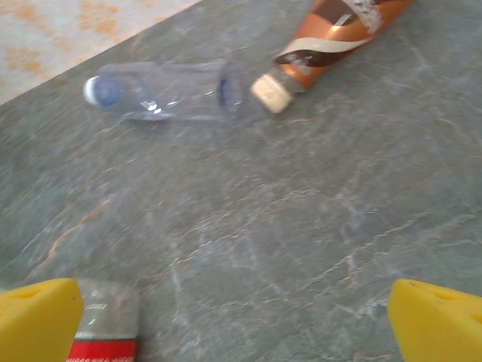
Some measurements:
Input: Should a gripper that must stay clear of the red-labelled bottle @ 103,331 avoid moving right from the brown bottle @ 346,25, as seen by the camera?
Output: No
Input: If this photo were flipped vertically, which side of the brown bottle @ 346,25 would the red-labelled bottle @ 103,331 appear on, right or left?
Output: Left
